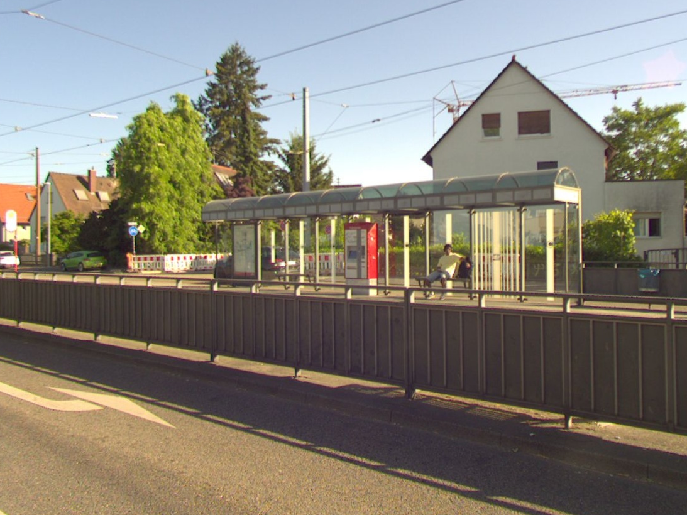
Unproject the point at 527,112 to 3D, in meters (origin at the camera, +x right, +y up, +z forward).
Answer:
(10.20, 7.79, 34.18)

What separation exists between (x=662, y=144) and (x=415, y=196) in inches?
1724

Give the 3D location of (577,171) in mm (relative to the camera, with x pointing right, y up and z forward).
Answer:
(12648, 4493, 33399)

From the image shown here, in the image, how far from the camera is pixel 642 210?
3240cm

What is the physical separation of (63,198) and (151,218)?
3019 cm

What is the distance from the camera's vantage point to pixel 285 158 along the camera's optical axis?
65374mm

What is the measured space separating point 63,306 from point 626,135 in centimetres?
5317

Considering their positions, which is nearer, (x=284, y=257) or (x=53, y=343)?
(x=53, y=343)

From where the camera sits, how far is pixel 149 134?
43.8 m

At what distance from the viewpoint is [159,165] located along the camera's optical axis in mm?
44292

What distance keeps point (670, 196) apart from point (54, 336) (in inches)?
1222

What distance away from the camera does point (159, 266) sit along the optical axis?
44.1 metres

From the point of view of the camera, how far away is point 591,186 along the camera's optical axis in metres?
26.7

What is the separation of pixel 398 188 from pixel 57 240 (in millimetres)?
54115

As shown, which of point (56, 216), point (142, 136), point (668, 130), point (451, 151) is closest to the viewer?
point (451, 151)

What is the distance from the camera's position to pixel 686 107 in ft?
167

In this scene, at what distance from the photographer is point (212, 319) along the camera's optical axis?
7.35m

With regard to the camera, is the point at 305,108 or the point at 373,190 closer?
the point at 373,190

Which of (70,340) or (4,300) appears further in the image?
(4,300)

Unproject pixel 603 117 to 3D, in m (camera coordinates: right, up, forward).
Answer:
(22.61, 11.81, 53.74)

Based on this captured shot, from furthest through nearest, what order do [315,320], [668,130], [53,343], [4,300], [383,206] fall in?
[668,130] > [383,206] > [4,300] > [53,343] > [315,320]

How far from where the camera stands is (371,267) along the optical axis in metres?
17.5

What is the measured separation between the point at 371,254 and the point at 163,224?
96.7 feet
